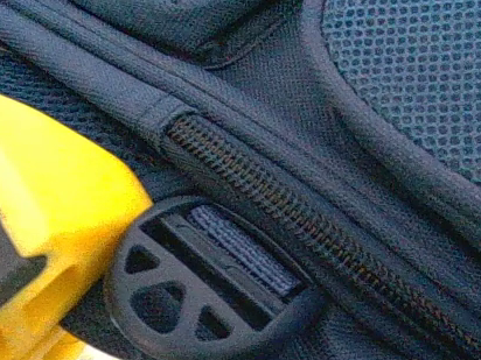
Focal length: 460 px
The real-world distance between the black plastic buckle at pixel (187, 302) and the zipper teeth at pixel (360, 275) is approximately 3.0 centimeters.
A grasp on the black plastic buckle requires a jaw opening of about 3.1 centimeters.
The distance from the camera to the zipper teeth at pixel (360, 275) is 7.9 centimeters.
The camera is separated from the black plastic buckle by 7.4 centimeters.
